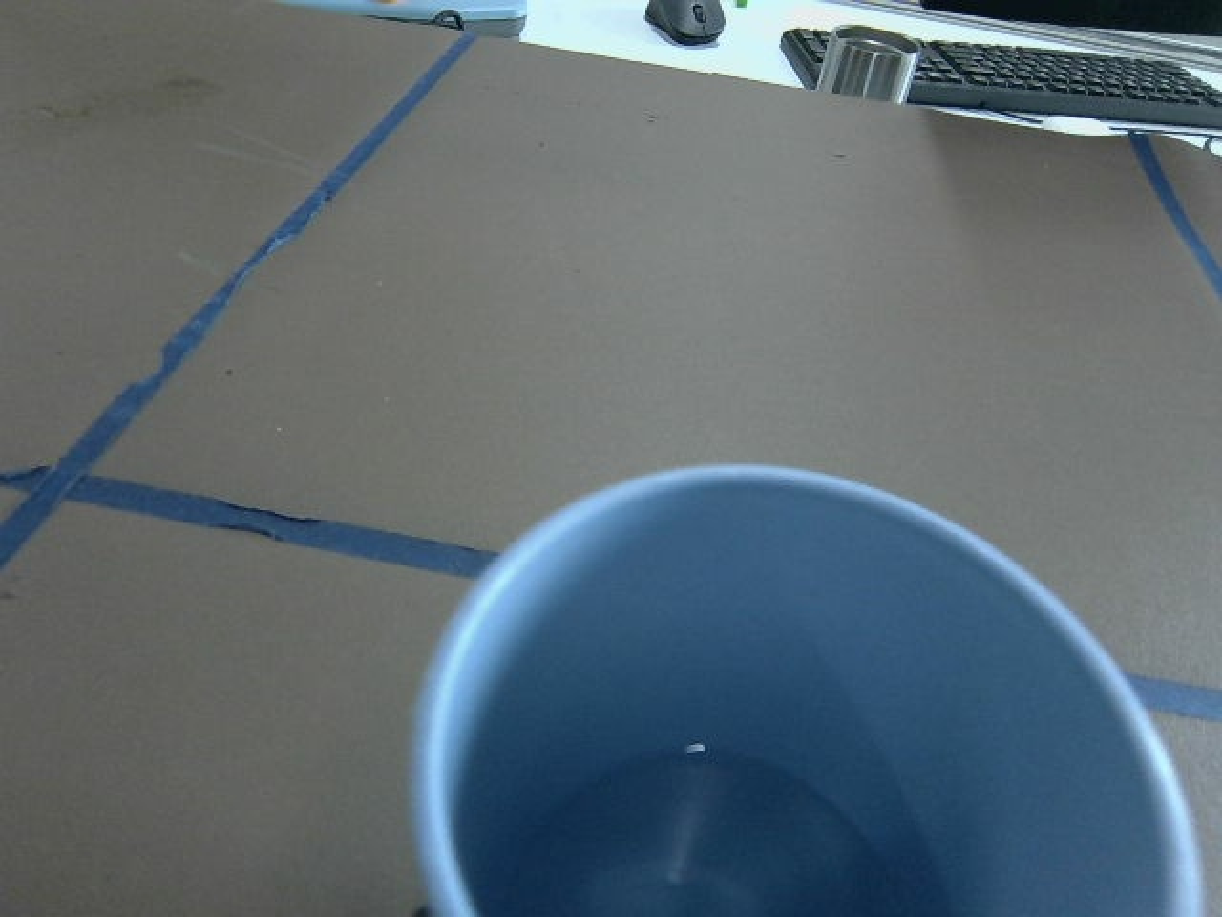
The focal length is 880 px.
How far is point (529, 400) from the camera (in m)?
0.293
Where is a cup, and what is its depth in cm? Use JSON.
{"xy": [739, 688], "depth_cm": 15.1}
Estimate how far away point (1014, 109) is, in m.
0.824
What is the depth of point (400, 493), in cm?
25.6
